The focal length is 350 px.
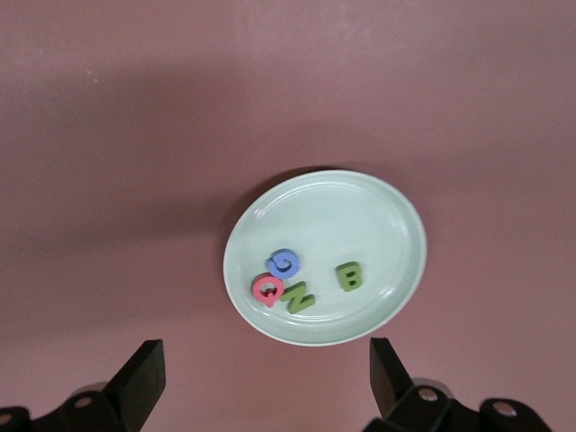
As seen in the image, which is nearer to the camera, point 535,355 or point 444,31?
point 444,31

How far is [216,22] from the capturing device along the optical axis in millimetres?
269

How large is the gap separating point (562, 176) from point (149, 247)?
0.42 meters

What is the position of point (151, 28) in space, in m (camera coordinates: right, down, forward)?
(-0.107, -0.146, 0.267)

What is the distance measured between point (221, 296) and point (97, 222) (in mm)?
143

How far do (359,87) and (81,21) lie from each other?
0.22 m

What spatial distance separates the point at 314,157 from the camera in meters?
0.32

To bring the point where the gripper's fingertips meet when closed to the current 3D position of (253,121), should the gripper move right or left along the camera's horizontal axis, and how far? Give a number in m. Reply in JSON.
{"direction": "left", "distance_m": 0.021}

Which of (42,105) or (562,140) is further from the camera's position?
(562,140)

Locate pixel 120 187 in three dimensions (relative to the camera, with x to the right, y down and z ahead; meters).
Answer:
(-0.155, -0.027, 0.316)

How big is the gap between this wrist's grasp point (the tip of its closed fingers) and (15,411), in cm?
9.4

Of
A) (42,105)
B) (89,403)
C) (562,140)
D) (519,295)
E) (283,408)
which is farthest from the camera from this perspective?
(283,408)

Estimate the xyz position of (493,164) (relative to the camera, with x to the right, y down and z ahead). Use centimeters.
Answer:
(19.9, -5.2, 33.8)

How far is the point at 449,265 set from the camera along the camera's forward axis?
0.38m

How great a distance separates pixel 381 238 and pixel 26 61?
1.121 ft

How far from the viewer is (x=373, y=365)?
143 mm

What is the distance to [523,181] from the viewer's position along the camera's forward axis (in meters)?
0.35

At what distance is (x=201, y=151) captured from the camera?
30.9cm

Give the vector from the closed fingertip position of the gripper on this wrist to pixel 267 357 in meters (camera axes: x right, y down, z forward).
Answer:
(-0.016, 0.108, 0.252)

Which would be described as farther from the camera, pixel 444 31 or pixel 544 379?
pixel 544 379

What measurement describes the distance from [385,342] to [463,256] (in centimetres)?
28.4

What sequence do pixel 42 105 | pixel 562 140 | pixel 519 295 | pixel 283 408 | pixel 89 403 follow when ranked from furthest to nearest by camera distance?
pixel 283 408
pixel 519 295
pixel 562 140
pixel 42 105
pixel 89 403

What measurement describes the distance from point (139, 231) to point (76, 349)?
0.567ft

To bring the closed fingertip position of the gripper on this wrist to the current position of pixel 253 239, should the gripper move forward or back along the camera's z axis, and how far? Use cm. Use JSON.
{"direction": "forward", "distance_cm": 17.6}

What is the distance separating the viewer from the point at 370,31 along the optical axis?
281mm

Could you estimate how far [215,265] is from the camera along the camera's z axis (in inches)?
14.10

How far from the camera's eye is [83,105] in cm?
28.5
